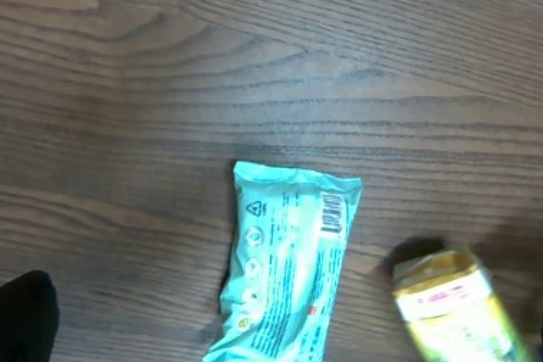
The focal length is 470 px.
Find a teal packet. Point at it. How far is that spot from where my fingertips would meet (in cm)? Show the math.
Where the fingertips would meet: pixel (290, 299), depth ≈ 9.5 cm
Teal packet: pixel (296, 203), depth ≈ 28.7 cm
Ahead = object depth - fingertip depth = 28.7 - 9.5 = 19.2 cm
Right of the fingertips ≈ 0.2 cm
Down from the fingertips ≈ 0.9 cm
Distance = √(ahead² + right² + down²) = √(19.2² + 0.2² + 0.9²) = 19.2 cm
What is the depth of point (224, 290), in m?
0.29
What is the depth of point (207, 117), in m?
0.30
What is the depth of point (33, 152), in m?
0.28
